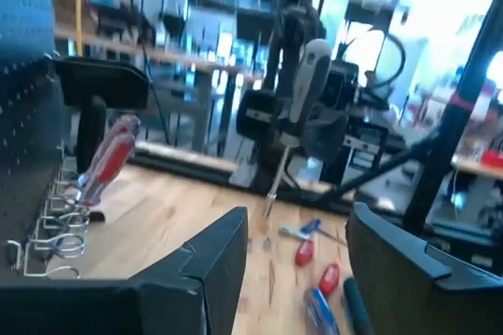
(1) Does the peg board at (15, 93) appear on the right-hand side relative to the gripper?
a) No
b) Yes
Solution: a)
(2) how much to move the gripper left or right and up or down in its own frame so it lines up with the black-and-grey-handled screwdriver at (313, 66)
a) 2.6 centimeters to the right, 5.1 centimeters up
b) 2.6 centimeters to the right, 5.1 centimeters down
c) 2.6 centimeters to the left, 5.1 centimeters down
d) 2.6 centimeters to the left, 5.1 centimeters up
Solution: a)
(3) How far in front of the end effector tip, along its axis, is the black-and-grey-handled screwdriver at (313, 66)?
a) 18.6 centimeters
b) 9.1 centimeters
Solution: a)
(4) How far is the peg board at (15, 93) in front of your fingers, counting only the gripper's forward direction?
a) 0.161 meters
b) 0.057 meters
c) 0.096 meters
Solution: a)
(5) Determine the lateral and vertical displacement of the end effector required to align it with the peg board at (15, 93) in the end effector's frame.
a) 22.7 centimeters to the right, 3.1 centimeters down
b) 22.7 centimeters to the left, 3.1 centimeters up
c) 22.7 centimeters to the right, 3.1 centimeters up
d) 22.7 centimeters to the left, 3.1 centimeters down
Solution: b)
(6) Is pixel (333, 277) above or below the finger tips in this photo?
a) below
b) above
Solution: a)
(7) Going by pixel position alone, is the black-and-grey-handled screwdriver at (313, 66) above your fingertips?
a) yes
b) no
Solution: a)
